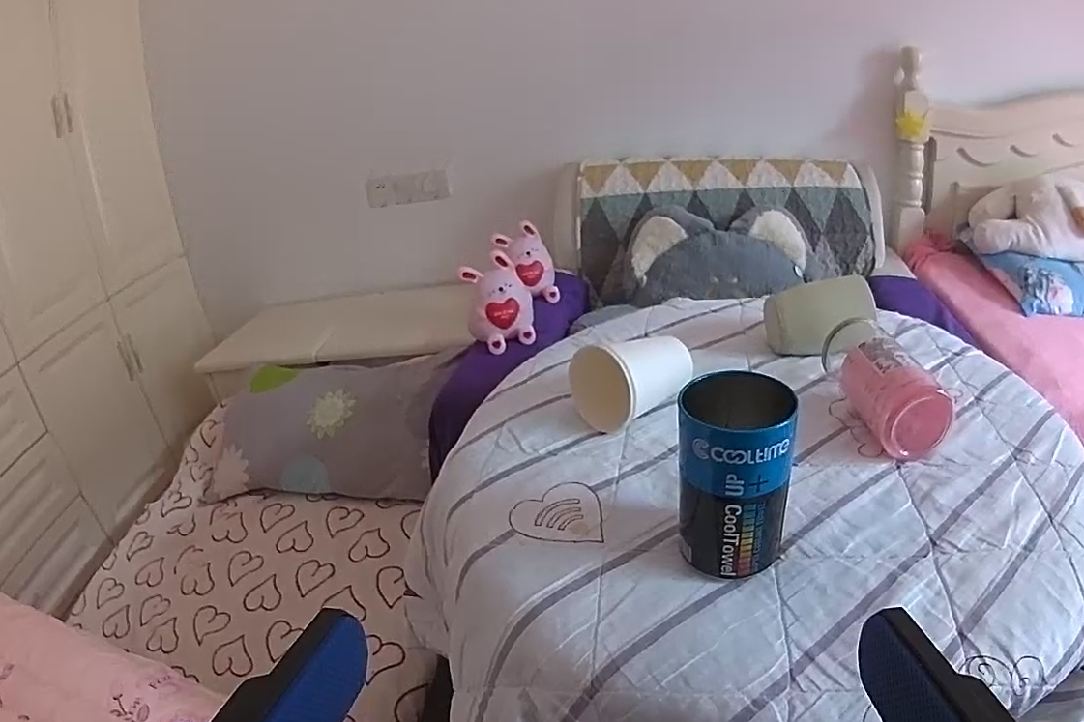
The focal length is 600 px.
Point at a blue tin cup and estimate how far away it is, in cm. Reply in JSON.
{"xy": [736, 476], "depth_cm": 30.5}
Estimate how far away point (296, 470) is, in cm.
115.5
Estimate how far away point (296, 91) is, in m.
1.33
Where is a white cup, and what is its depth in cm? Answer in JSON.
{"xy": [629, 382], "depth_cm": 45.7}
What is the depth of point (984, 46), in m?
1.02
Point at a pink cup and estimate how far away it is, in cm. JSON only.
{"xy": [898, 396], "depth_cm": 40.3}
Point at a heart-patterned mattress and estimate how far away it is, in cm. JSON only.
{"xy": [235, 561], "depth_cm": 100.8}
